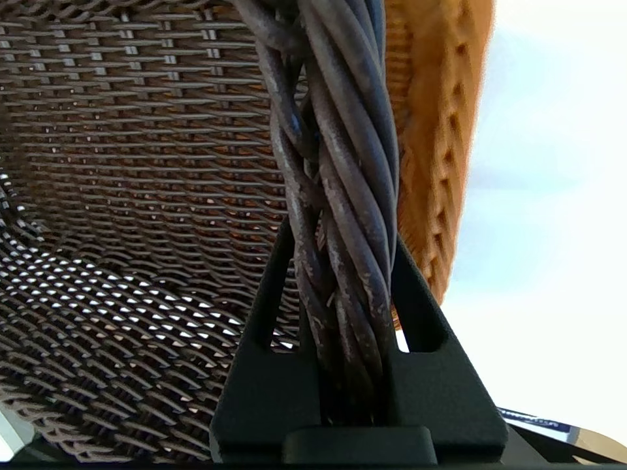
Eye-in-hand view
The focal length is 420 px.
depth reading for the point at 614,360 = 32.1 cm
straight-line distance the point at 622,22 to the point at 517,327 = 21.4 cm
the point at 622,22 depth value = 24.7 cm
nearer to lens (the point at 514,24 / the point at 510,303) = the point at 514,24
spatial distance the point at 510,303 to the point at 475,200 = 8.8 cm
